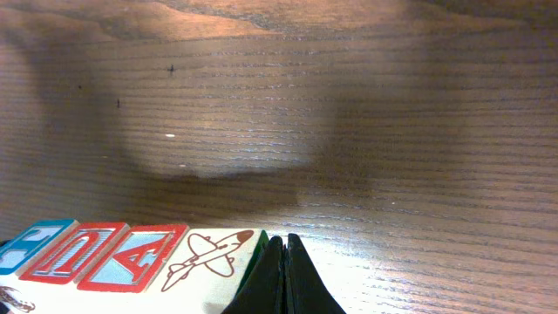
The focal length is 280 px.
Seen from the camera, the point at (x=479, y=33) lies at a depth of 12.0 cm.
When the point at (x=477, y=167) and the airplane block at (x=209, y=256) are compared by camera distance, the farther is the point at (x=477, y=167).
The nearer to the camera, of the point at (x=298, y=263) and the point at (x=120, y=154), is the point at (x=298, y=263).
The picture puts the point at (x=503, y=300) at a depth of 11.8 cm.
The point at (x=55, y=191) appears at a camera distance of 17.1 cm.
